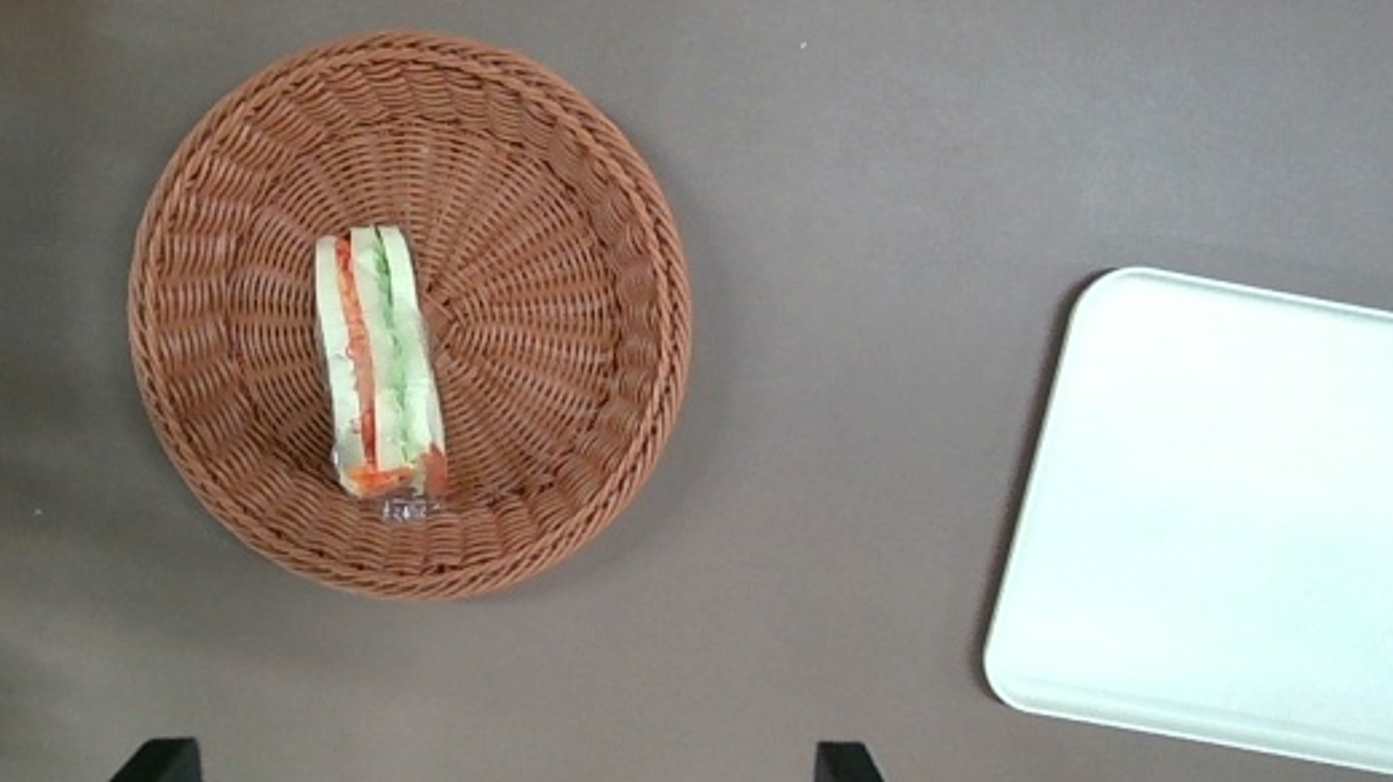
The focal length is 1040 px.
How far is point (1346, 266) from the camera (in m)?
0.573
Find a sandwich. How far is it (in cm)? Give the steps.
Position in the image: (381, 362)
Edge pixels: (328, 379), (432, 367)
Size in the image = √((432 − 328)² + (379 − 367)²) = 105 px
Physical size ≈ 5.0 cm
Distance from the camera = focal length × physical size / size in the image = 1040 × 5.0 / 105 = 49.5 cm
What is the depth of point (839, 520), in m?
0.607
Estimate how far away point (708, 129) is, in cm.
57.1
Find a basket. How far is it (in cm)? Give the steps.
Position in the image: (547, 317)
Edge pixels: (411, 33), (411, 595)
Size in the image = 595 − 33 = 562 px
Physical size ≈ 29.3 cm
Distance from the camera = focal length × physical size / size in the image = 1040 × 29.3 / 562 = 54.2 cm
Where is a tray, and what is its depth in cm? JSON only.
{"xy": [1228, 523], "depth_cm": 59.9}
